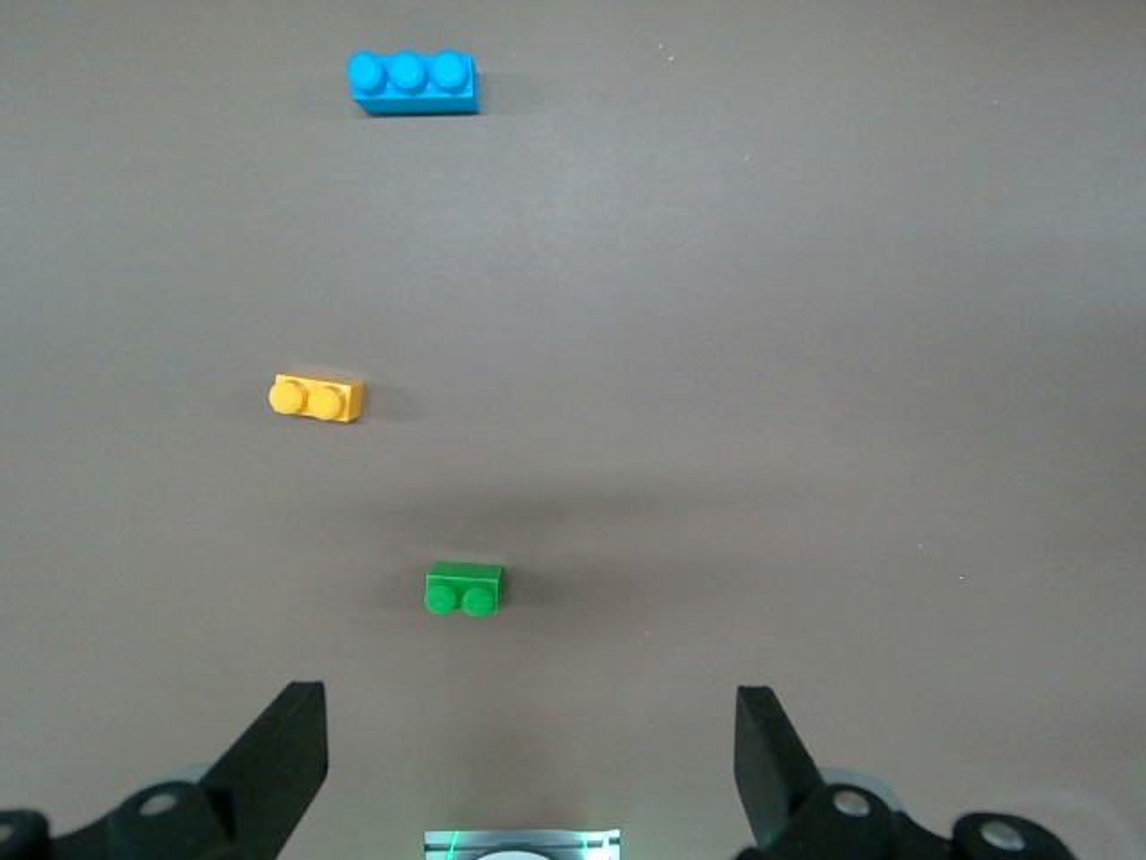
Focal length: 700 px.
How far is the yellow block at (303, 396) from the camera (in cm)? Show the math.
Real size ~ 7.1 cm
Edges: (269, 393), (360, 402)
Apparent size = sqrt((360 - 269)**2 + (402 - 393)**2) = 91 px
Distance from the camera = focal length * real size / apparent size = 700 * 7.1 / 91 = 54.6 cm
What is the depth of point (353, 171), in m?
0.580
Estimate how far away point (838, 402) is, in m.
0.622
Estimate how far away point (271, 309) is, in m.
0.598
